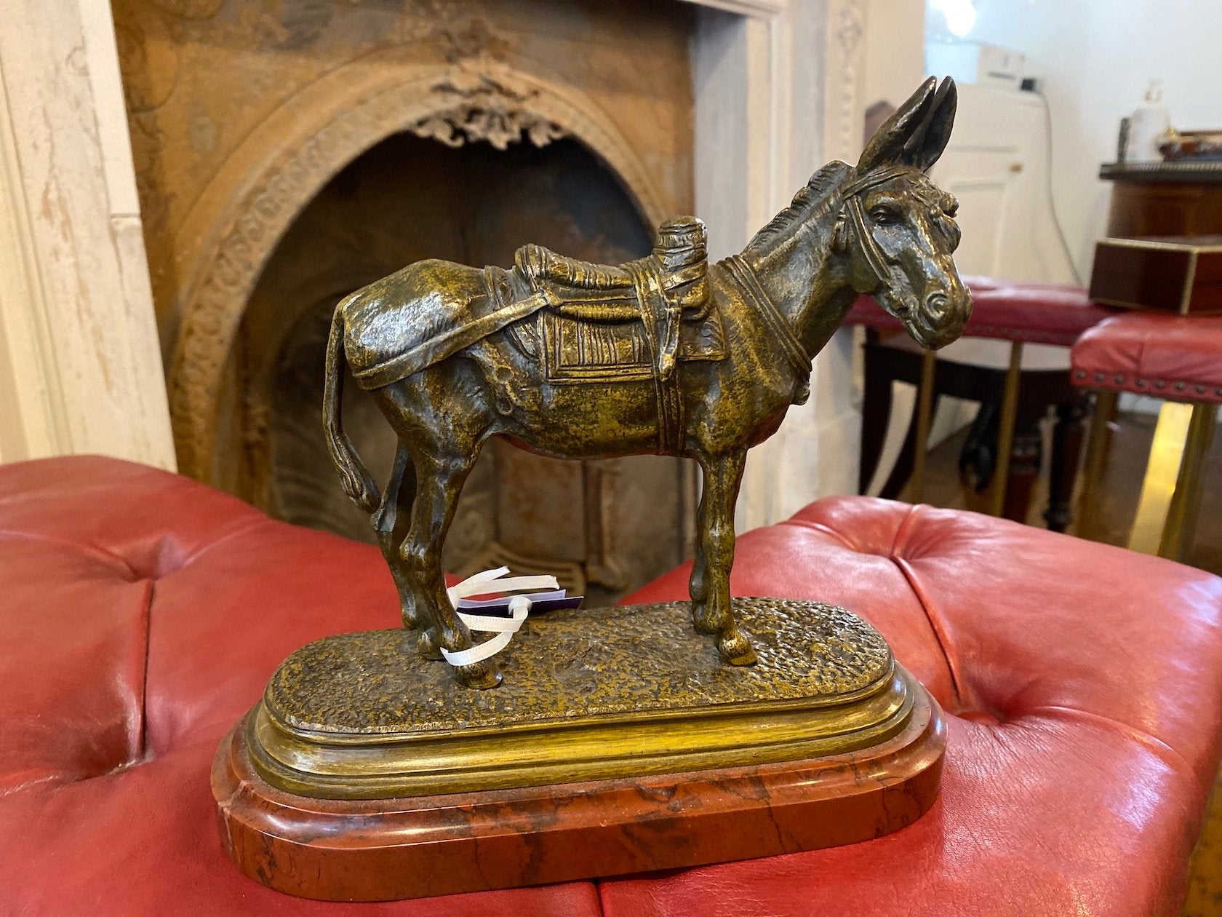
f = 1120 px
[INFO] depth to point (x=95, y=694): 37cm
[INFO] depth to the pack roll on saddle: 33cm
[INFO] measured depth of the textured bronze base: 32cm
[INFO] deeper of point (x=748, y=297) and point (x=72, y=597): Point (x=72, y=597)
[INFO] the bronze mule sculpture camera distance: 33cm
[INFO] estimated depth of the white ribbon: 36cm
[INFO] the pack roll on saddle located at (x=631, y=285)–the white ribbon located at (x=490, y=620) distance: 11cm
